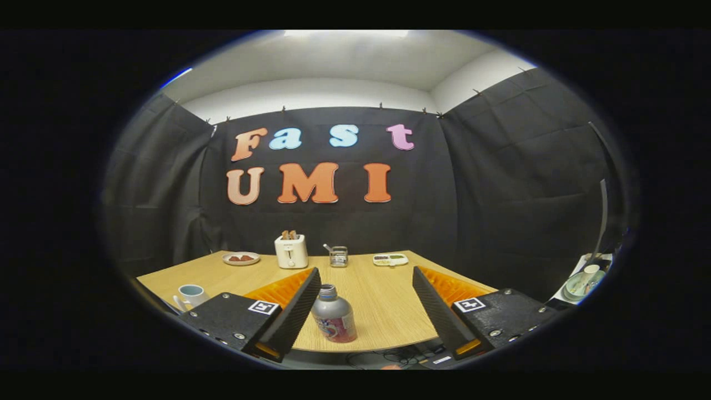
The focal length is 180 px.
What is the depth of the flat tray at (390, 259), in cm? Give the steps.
True span ≈ 21.4 cm
Edge pixels: (372, 259), (408, 259)
Span in pixels = 408 - 372 = 36 px
Distance = focal length · true span / span in pixels = 180 · 21.4 / 36 = 107.0 cm
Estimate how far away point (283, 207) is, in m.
1.09
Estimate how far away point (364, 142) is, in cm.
120.3
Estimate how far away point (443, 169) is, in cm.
125.1
